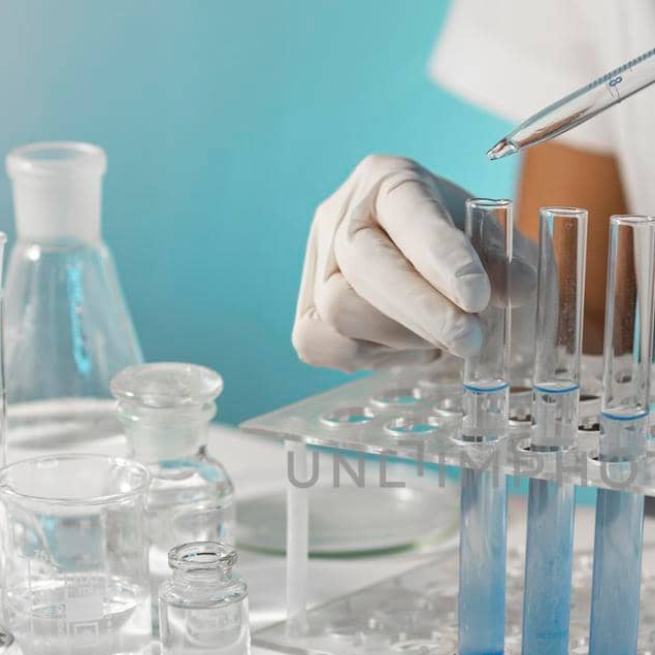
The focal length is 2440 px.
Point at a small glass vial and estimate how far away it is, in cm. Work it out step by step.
Location: (174, 453)
Endpoints: (160, 364), (191, 541)
Size in the image = sqrt((191 - 160)**2 + (541 - 364)**2) = 180 px
Physical size ~ 6.4 cm
Distance = focal length * physical size / size in the image = 2440 * 6.4 / 180 = 86.8 cm
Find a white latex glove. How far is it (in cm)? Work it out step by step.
Location: (393, 271)
Endpoints: (333, 365), (447, 181)
Size in the image = sqrt((447 - 333)**2 + (365 - 181)**2) = 216 px
Physical size ~ 7.9 cm
Distance = focal length * physical size / size in the image = 2440 * 7.9 / 216 = 89.2 cm
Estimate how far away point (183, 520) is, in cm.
86.9
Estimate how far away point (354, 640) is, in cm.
84.4
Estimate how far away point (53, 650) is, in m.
0.803
